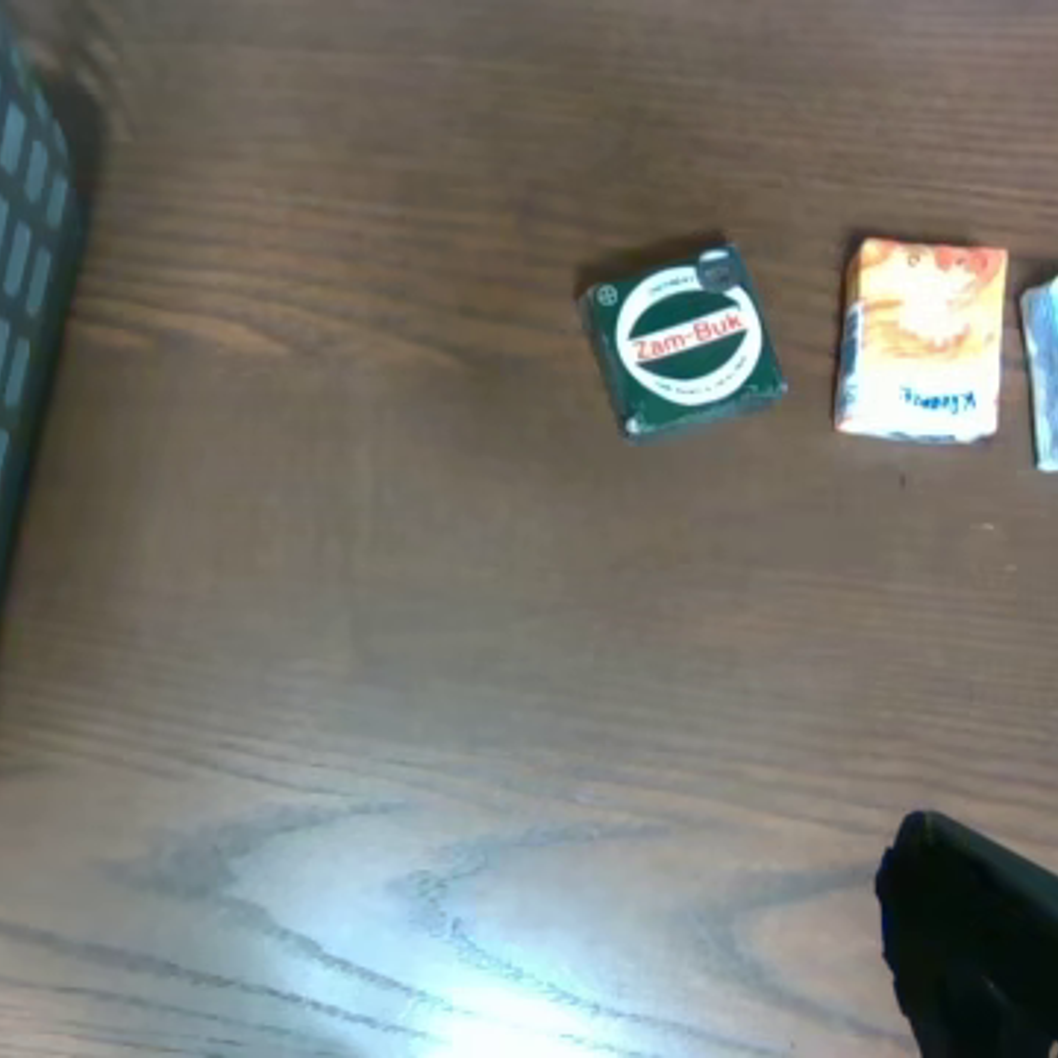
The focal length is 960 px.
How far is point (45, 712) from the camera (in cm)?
39.5
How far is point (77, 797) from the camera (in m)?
0.390
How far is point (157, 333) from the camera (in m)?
0.412
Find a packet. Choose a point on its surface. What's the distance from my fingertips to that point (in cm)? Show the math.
Where the fingertips would meet: at (402, 869), depth ≈ 9.5 cm
Packet: at (918, 383), depth ≈ 36.2 cm
Ahead = object depth - fingertip depth = 36.2 - 9.5 = 26.7 cm
Right of the fingertips ≈ 19.4 cm
Down from the fingertips ≈ -9.0 cm
Distance = √(ahead² + right² + down²) = √(26.7² + 19.4² + (-9.0)²) = 34.2 cm
